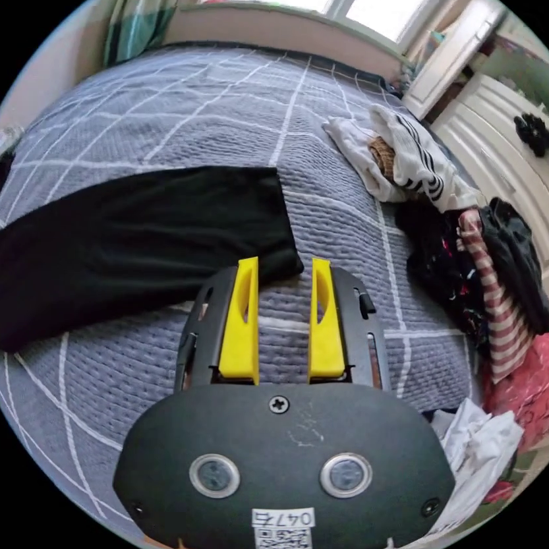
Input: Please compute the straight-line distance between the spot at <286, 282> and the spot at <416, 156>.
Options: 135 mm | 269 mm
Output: 269 mm
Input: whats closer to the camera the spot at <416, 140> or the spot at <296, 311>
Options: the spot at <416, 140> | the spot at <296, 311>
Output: the spot at <296, 311>
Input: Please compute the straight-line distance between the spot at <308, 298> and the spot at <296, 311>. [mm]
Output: 17 mm.
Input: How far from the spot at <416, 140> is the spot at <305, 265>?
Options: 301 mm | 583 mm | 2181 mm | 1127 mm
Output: 301 mm
